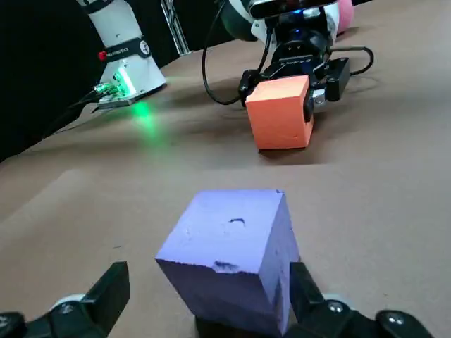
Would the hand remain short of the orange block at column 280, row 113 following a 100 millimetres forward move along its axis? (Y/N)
Y
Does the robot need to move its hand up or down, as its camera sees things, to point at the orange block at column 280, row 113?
Shift up, then it points at the orange block at column 280, row 113.
